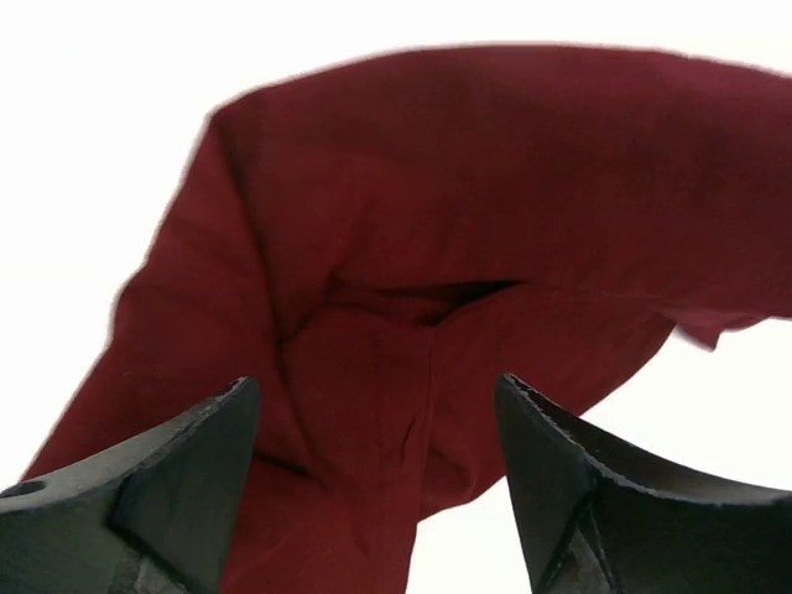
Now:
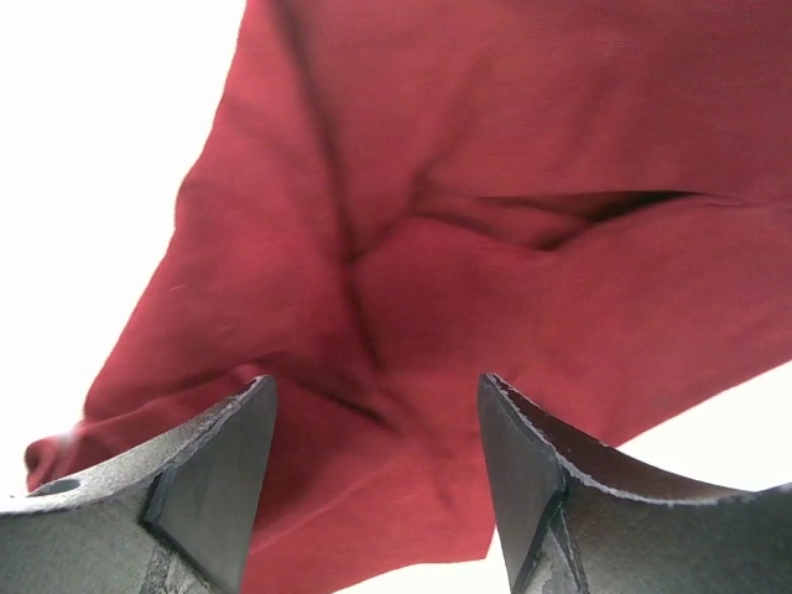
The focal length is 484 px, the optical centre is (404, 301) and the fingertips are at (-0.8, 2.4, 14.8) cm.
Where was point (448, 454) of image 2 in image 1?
[365, 503]
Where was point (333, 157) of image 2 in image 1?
[265, 263]
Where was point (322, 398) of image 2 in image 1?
[258, 460]
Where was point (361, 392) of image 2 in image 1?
[292, 453]
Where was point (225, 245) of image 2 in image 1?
[171, 336]
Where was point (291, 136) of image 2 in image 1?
[233, 248]
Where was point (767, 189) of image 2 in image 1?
[563, 277]
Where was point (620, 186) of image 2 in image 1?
[474, 277]
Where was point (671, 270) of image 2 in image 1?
[513, 337]
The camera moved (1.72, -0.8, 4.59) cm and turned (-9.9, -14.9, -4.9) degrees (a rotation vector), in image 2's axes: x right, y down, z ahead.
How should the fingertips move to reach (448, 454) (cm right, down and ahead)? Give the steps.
Same point in image 1: (365, 503)
Lens distortion: small
Corrected for the turn = (365, 503) rotated by (9.9, 14.9, 4.9) degrees = (478, 413)
Disparity in y = 413 − 454 = -41 px
Pixels from centre = 413 − 301 = 112 px
Depth = (focal length × move down − pixels from centre × move ahead) ÷ disparity = (484 × (-0.8) − 112 × 4.59) ÷ (-41) = (-387.2 − 514.08) ÷ (-41) = -901.28 ÷ (-41) = 22.0 cm
Right of the camera = (x − centre x) × depth ÷ focal length = (448 − 404) × 22.0 ÷ 484 = 2.0 cm
Down from the camera = (y − centre y) × depth ÷ focal length = (454 − 301) × 22.0 ÷ 484 = 7.0 cm
From the fingertips = (right, down, depth) − fingertips = (2.0, 7.0, 22.0) − (-0.8, 2.4, 14.8) = (2.8, 4.6, 7.2) cm
Is that point where the fingertips would close? no
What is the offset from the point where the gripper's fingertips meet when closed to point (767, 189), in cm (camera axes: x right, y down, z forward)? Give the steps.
Same point in image 1: (563, 277)
Lens distortion: too large to triangulate
Depth ≈ 17.9 cm
Right of the camera ≈ 13.7 cm
Down from the camera ≈ -4.2 cm
From the fingertips = (right, down, depth) − fingertips = (13.7, -4.2, 17.9) − (-0.8, 2.4, 14.8) = (14.5, -6.6, 3.1) cm
Is that point where the fingertips would close? no
